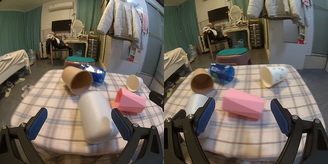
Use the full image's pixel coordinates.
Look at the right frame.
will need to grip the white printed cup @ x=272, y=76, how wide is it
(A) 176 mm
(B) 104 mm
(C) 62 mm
C

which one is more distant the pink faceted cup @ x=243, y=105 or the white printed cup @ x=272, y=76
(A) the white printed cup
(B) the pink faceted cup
A

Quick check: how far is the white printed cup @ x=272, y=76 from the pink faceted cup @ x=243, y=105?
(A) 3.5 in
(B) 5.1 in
B

